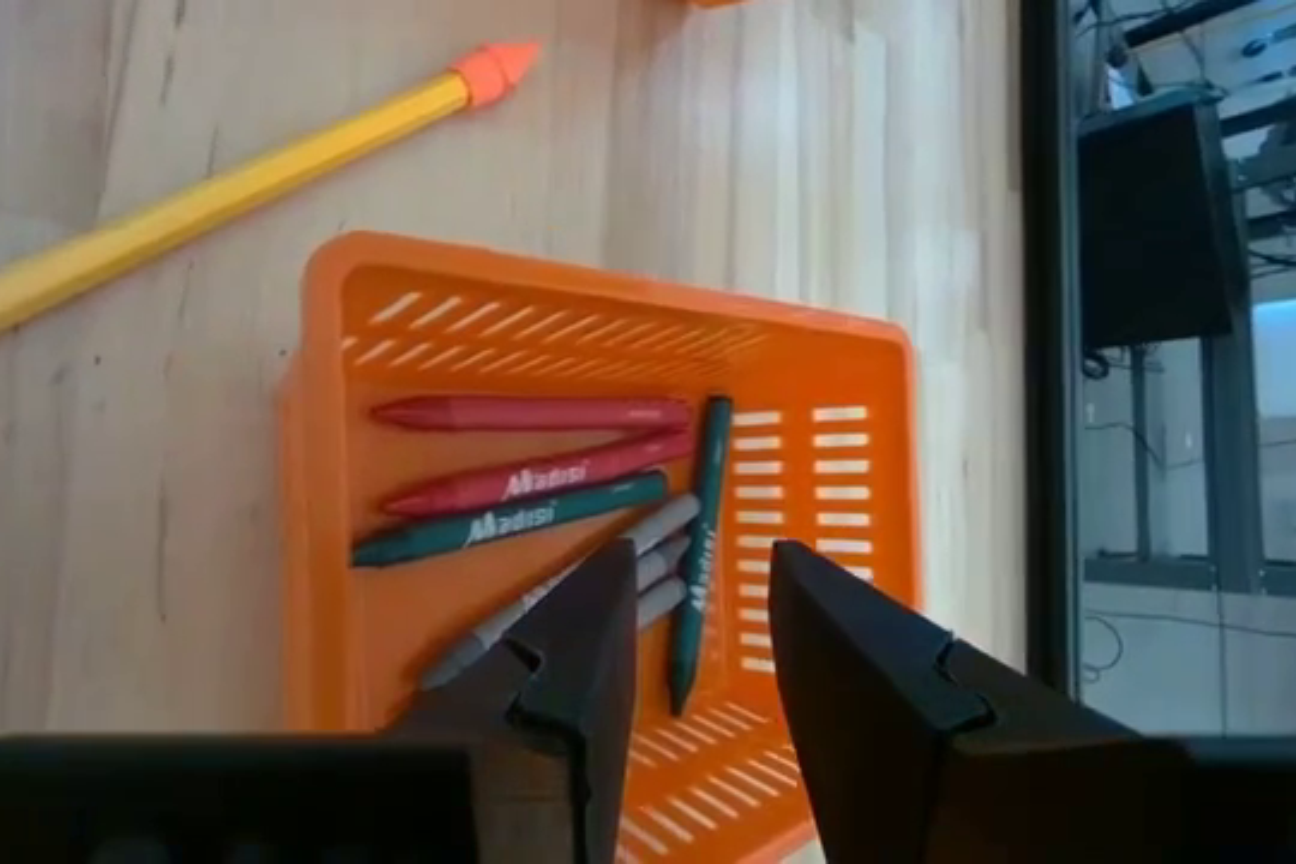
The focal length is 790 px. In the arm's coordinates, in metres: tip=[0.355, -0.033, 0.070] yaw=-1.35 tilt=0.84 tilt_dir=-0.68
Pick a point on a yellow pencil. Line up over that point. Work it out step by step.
Yellow pencil: pixel (44, 279)
Where the gripper would land: (450, 557)
Offset right in the image ≈ -0.073 m
Offset up in the image ≈ 0.044 m
Image right, in the arm's axes = (cos(yaw), sin(yaw)) = (cos(-1.35), sin(-1.35)) = (0.219, -0.976)
Image up, in the arm's axes = (-sin(yaw), cos(yaw)) = (0.976, 0.219)
Move = offset right * image right + offset up * image up = -0.073 * (0.219, -0.976) + 0.044 * (0.976, 0.219) = (0.027, 0.081) m
Goal = tip + move = (0.355, -0.033) + (0.027, 0.081) = (0.382, 0.048) m
Distance to move = sqrt(0.027^2 + 0.081^2) = 0.085 m
Already lined up (within 0.02 m)? 0.085 >= 0.02, so no
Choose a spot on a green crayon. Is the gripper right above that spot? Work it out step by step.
Green crayon: pixel (721, 406)
Where the gripper would land: (450, 557)
Offset right in the image ≈ 0.083 m
Offset up in the image ≈ 0.041 m
Image right, in the arm's axes = (cos(yaw), sin(yaw)) = (cos(-1.35), sin(-1.35)) = (0.219, -0.976)
Image up, in the arm's axes = (-sin(yaw), cos(yaw)) = (0.976, 0.219)
Move = offset right * image right + offset up * image up = 0.083 * (0.219, -0.976) + 0.041 * (0.976, 0.219) = (0.058, -0.072) m
Goal = tip + move = (0.355, -0.033) + (0.058, -0.072) = (0.413, -0.105) m
Distance to move = sqrt(0.058^2 + (-0.072)^2) = 0.092 m
Lined up (within 0.02 m)? 0.092 >= 0.02, so no
